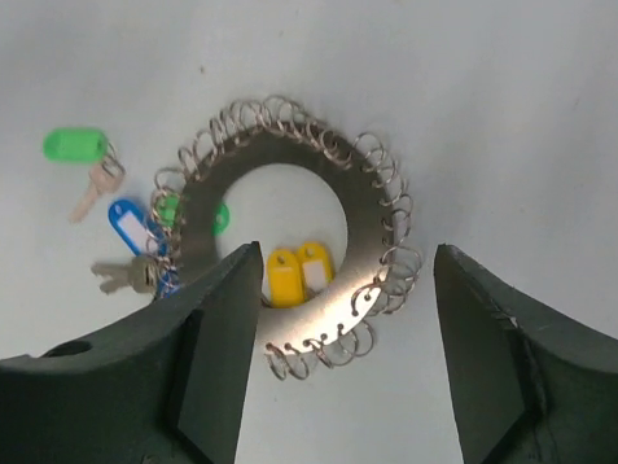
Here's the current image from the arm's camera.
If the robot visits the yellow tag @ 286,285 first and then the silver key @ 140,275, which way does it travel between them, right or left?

left

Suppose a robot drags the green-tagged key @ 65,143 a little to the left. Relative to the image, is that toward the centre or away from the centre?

away from the centre

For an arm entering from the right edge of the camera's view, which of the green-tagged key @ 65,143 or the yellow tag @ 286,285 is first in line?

the yellow tag

